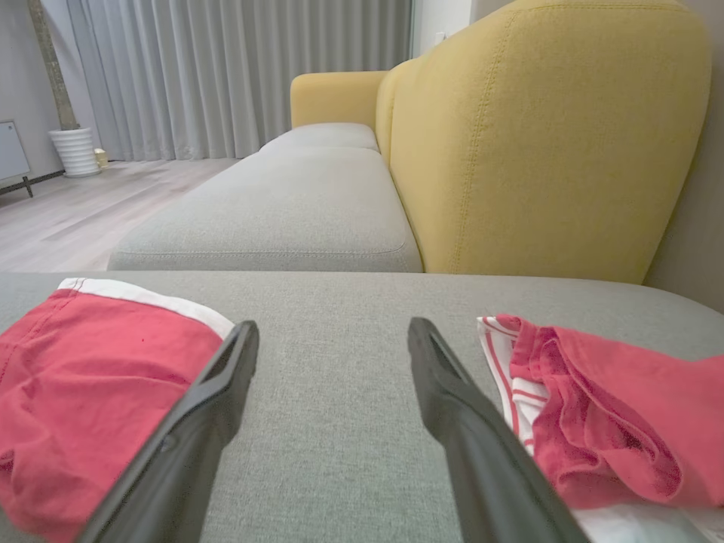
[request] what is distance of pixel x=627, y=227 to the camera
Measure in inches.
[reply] 21.0 inches
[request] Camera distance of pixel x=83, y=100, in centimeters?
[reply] 327.3 centimeters
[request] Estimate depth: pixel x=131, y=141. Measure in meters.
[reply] 3.589 meters
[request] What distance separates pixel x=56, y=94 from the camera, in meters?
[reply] 2.869 meters
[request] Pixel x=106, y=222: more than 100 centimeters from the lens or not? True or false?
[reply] true
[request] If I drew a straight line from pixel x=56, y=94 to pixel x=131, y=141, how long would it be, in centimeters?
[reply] 76.1 centimeters
